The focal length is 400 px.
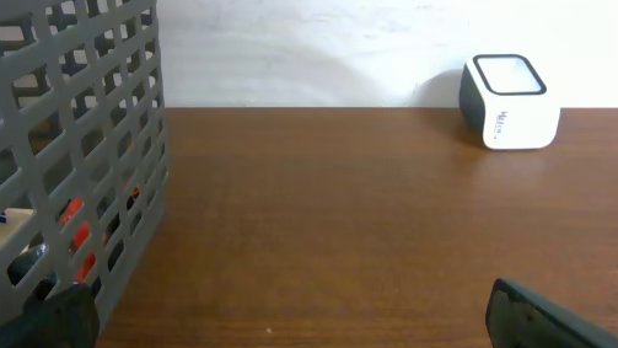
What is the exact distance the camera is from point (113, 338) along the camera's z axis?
0.28 m

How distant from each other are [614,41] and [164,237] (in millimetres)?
652

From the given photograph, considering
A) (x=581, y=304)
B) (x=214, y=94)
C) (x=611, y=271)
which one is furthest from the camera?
(x=214, y=94)

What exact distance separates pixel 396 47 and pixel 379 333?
16.85 inches

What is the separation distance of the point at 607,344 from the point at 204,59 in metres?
0.60

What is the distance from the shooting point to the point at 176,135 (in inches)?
21.44

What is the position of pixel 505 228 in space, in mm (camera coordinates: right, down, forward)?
(184, 50, 381)

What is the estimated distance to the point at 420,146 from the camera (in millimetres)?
513

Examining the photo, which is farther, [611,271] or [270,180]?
[270,180]

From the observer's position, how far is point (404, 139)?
1.738 ft

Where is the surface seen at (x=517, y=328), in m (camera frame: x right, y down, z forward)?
(0.044, 0.032, 0.086)

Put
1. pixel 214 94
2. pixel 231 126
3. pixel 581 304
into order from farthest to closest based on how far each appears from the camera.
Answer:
pixel 214 94, pixel 231 126, pixel 581 304

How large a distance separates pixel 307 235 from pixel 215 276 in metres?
0.09

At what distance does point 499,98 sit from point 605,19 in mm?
232

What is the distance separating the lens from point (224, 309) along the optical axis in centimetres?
30.1

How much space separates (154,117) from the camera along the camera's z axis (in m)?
0.33

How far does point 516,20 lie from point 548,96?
0.466 feet

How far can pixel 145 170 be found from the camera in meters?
0.32

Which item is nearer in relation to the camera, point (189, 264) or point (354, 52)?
point (189, 264)

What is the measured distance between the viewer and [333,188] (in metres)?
0.44

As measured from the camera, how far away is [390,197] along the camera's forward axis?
423 mm

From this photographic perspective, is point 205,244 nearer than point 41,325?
No

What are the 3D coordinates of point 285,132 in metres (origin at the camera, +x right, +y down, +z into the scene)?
(-0.033, -0.058, 0.550)
